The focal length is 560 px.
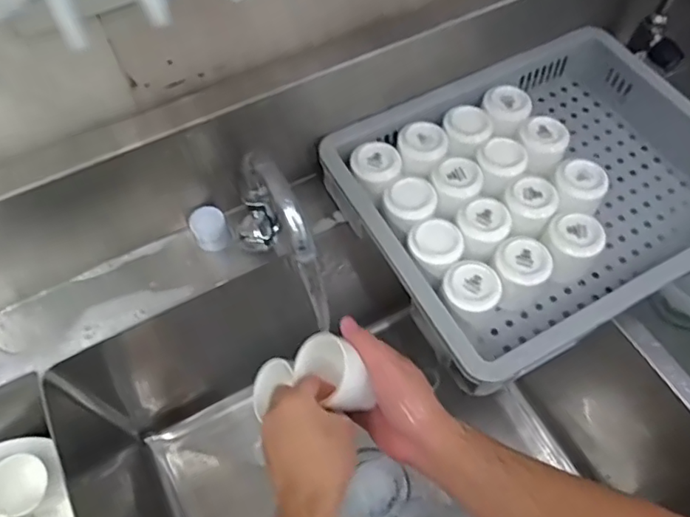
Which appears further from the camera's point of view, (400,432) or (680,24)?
(680,24)

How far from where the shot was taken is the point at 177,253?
2.290 ft

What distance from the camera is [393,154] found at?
69.5 centimetres

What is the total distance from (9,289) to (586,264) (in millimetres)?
690

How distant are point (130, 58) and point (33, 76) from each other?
88mm

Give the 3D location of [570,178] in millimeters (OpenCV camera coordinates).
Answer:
(268, -95, 667)

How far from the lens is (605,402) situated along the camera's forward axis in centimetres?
86.1

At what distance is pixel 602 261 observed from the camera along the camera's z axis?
69.0 centimetres

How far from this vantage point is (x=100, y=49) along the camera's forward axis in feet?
1.75

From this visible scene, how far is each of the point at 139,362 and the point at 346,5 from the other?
26.29 inches

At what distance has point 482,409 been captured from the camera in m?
0.96

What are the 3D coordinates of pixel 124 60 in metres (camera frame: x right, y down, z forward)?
(-0.214, -0.192, 0.545)

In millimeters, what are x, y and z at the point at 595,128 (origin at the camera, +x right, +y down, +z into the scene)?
(353, -183, 790)

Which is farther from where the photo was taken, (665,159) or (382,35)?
(665,159)

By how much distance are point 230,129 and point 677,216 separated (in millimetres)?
571

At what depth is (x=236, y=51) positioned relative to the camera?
1.936 ft

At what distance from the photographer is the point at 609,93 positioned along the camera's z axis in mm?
795

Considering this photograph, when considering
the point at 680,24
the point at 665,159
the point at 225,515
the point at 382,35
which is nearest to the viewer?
the point at 382,35

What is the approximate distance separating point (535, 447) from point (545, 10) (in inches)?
26.54

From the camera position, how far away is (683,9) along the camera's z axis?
3.265ft

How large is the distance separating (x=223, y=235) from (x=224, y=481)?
47.2 centimetres

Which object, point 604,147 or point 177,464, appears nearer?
point 604,147

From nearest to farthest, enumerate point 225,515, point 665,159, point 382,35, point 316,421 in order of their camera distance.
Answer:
point 316,421 < point 382,35 < point 665,159 < point 225,515
